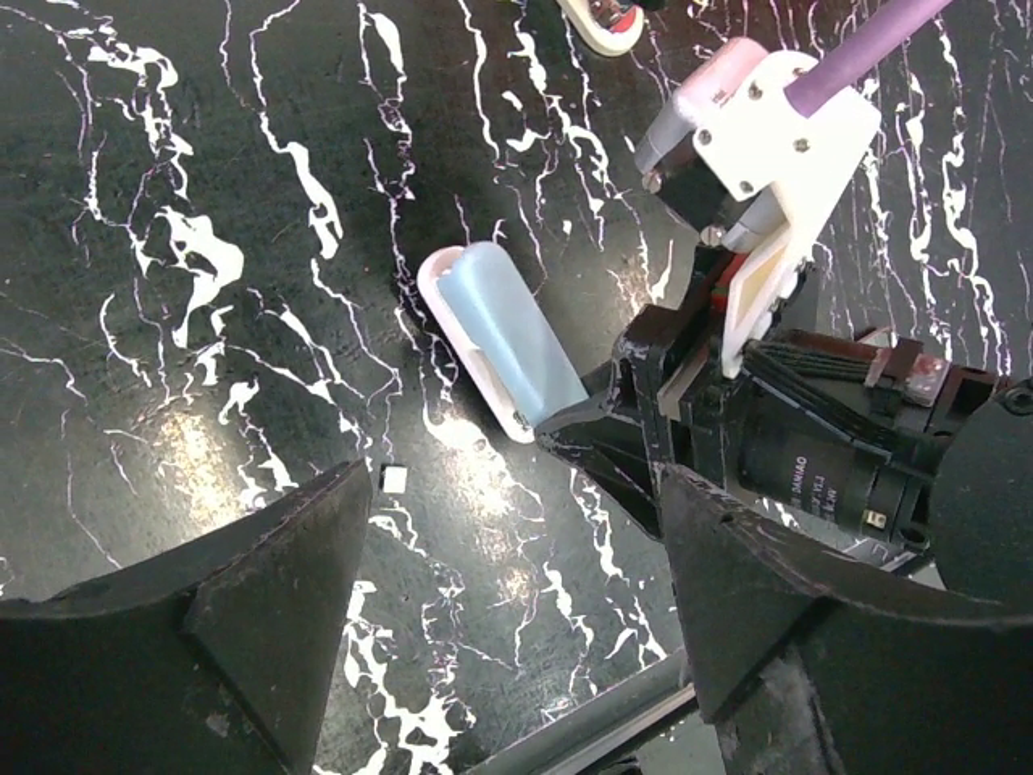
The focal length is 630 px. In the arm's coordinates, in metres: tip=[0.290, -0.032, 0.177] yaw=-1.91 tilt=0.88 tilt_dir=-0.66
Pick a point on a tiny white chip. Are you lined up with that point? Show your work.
Tiny white chip: at (393, 475)
Spot straight below the gripper: (389, 417)
Gap right in the image ≈ 0.001 m
Gap up in the image ≈ -0.028 m
Image right, in the arm's axes = (cos(yaw), sin(yaw)) = (cos(-1.91), sin(-1.91)) = (-0.333, -0.943)
Image up, in the arm's axes = (-sin(yaw), cos(yaw)) = (0.943, -0.333)
Move = gap right × image right + gap up × image up = 0.001 × (-0.333, -0.943) + (-0.028) × (0.943, -0.333) = (-0.027, 0.008) m
New position = tip + move = (0.290, -0.032) + (-0.027, 0.008) = (0.263, -0.024) m
Length of the move = √((-0.027)² + 0.008²) = 0.028 m
Lined up (within 0.02 m)? 0.028 ≥ 0.02, so no
